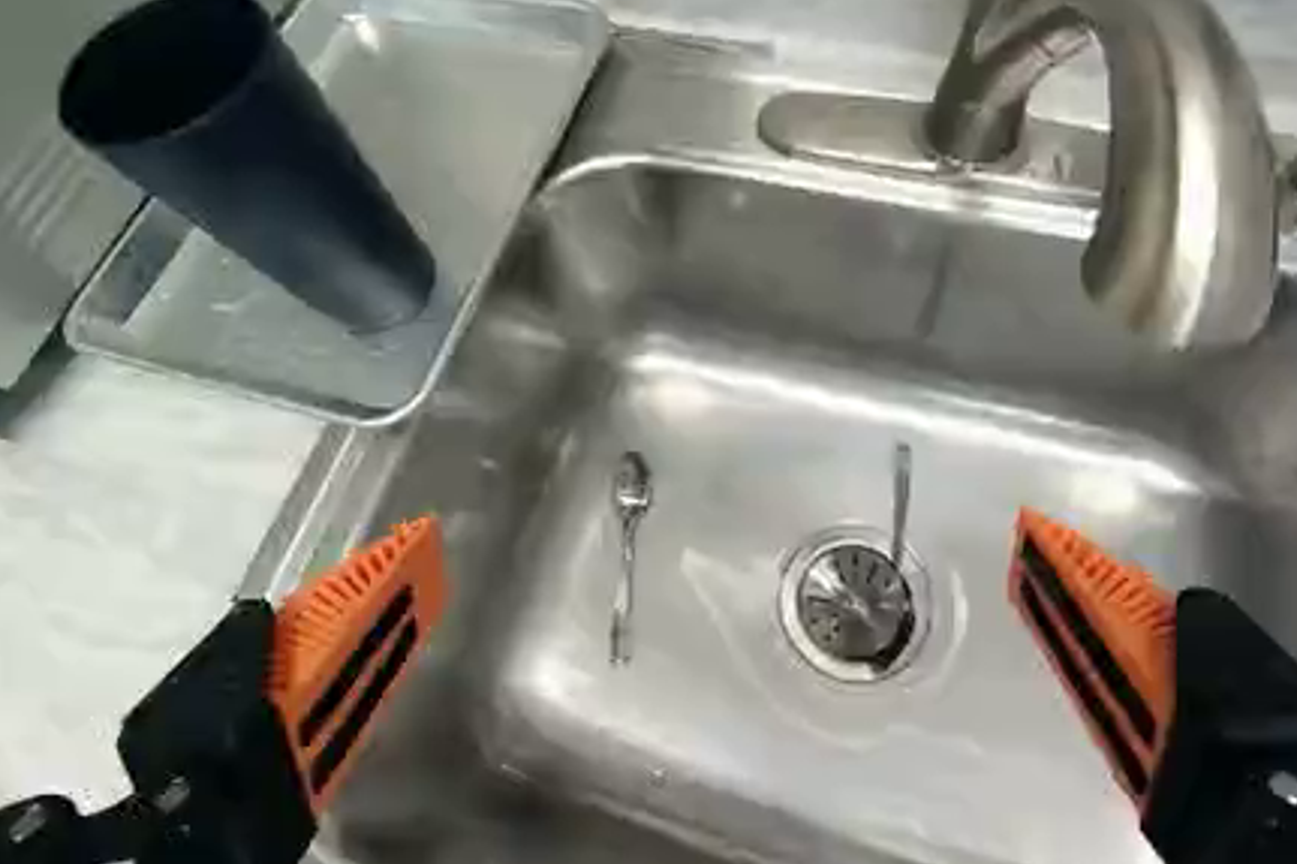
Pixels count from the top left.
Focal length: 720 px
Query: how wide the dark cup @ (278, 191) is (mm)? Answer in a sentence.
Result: The span of the dark cup @ (278, 191) from edge to edge is 78 mm.
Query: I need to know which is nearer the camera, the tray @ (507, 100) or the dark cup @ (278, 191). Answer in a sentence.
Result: Of the tray @ (507, 100) and the dark cup @ (278, 191), the one in front from the camera's view is the dark cup.
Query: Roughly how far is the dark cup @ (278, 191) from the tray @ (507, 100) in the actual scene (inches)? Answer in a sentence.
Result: Between the dark cup @ (278, 191) and the tray @ (507, 100), the distance is 8.6 in.
